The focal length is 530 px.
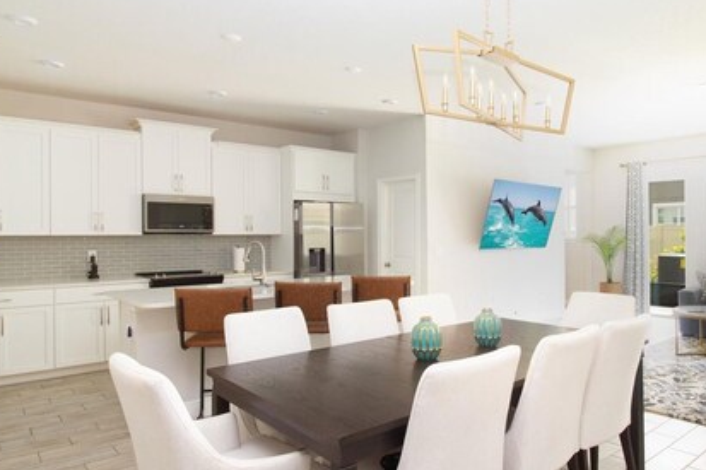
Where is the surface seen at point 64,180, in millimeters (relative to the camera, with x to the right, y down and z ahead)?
(-2715, -514, 5449)

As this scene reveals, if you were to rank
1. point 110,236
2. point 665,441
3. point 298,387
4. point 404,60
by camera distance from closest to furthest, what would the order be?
point 298,387, point 665,441, point 404,60, point 110,236

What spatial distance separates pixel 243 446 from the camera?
7.21 ft

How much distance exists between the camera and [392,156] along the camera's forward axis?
255 inches

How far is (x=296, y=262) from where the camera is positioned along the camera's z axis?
6269 mm

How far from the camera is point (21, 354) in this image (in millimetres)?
5080

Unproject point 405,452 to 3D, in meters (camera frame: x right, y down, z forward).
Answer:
(0.17, 0.67, 1.63)

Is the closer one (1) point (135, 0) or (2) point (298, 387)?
(2) point (298, 387)

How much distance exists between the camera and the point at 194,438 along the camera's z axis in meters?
1.54

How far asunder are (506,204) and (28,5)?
4.95 meters

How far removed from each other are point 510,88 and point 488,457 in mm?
3944

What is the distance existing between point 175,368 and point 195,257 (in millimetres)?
2598

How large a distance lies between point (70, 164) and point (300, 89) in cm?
232

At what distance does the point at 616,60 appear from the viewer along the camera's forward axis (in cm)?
406

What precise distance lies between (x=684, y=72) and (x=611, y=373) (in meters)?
3.32

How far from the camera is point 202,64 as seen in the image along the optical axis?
4.48 metres

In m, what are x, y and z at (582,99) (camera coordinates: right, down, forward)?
(2.35, -1.38, 5.28)

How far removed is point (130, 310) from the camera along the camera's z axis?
155 inches

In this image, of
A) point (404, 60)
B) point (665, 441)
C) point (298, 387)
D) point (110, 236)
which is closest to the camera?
point (298, 387)

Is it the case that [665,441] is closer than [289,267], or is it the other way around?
[665,441]

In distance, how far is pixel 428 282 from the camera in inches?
237

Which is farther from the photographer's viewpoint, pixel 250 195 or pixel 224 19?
pixel 250 195

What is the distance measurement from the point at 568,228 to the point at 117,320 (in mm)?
6481
